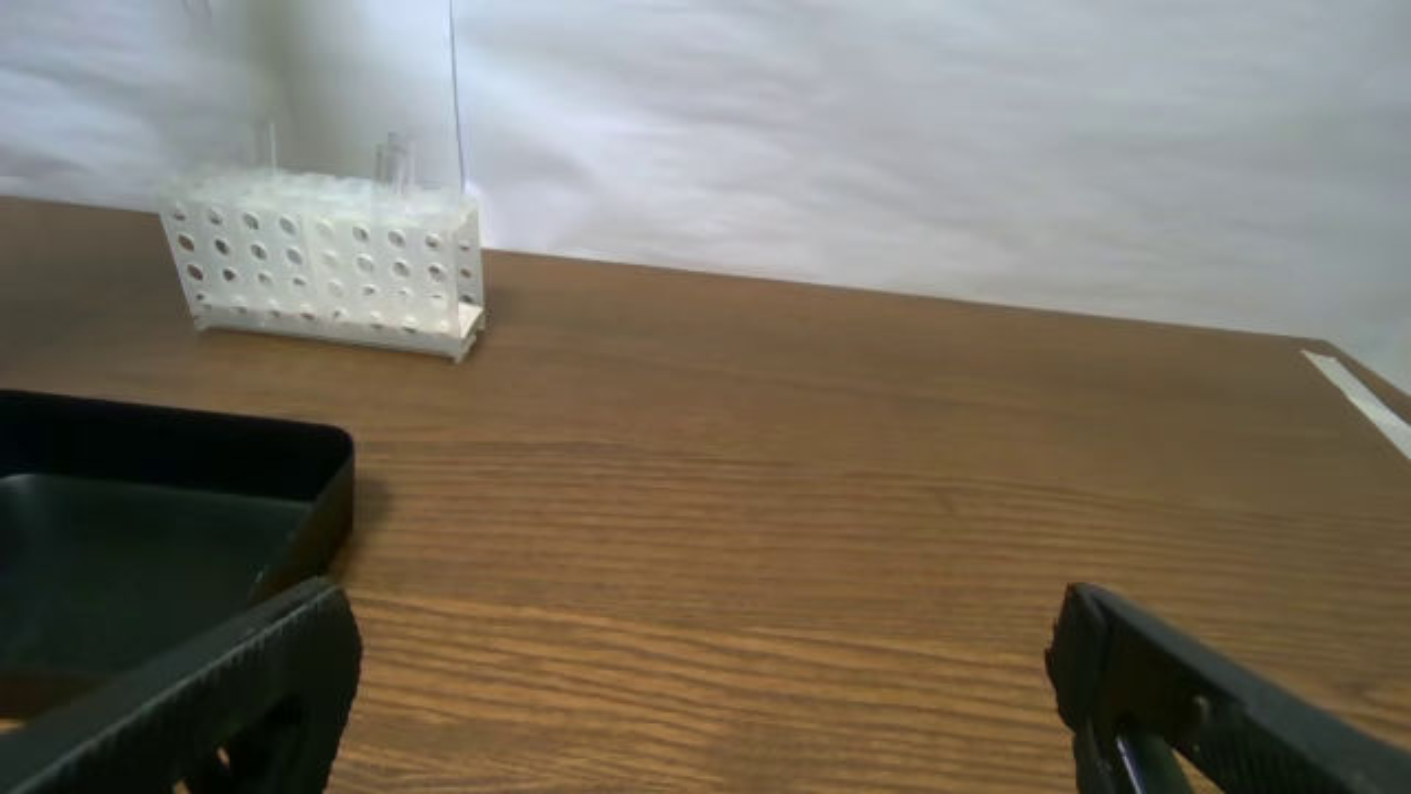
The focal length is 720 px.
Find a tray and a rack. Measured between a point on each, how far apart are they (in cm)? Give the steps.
Tray: pixel (153, 550), depth ≈ 31.4 cm
Rack: pixel (327, 263), depth ≈ 44.7 cm
Gap in the image plane ≈ 15.2 cm
Depth gap = 44.7 - 31.4 = 13.3 cm
Straight-line distance = sqrt(gap in the image plane^2 + depth gap^2) = sqrt(15.2^2 + 13.3^2) = 20.2 cm
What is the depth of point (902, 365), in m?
0.54
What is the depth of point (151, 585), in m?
0.30
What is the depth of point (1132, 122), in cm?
56.3
